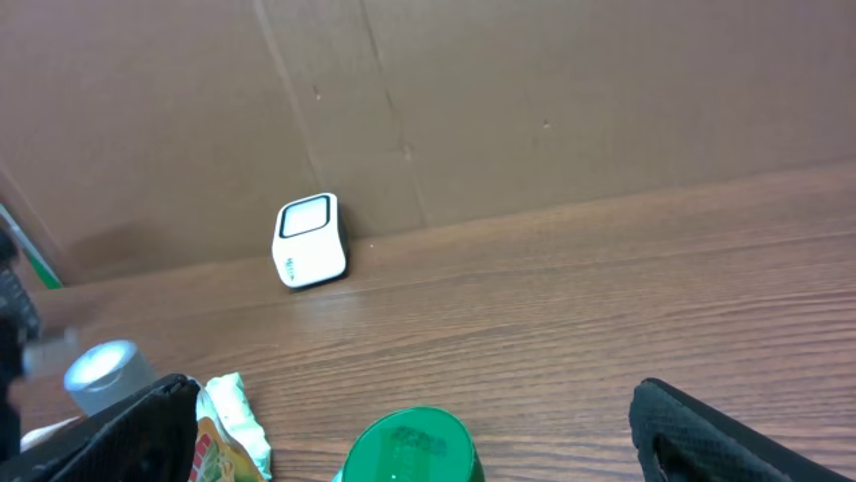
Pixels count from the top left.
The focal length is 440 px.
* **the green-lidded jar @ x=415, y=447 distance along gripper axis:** 3 in
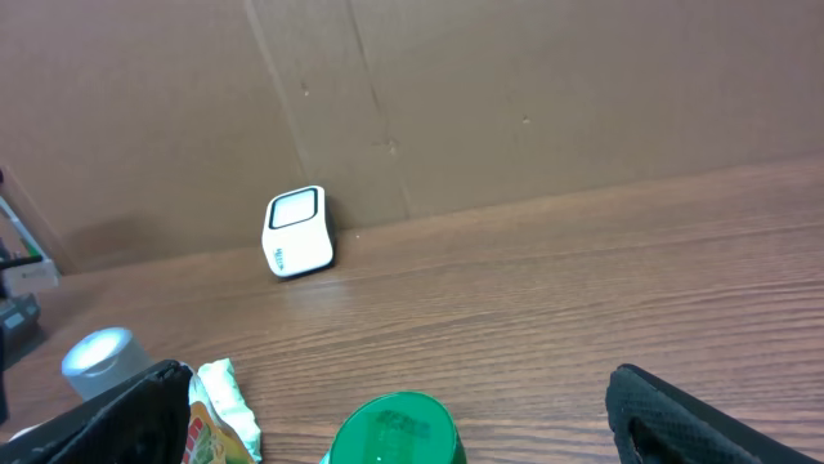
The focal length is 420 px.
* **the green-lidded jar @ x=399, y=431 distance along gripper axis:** 3 in
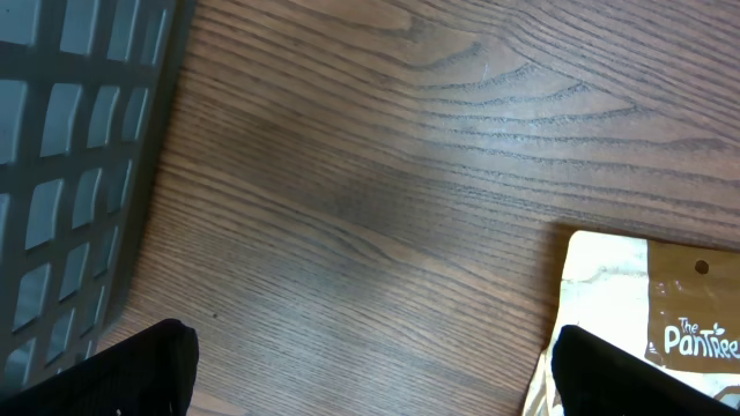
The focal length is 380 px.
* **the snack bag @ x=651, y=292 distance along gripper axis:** 3 in
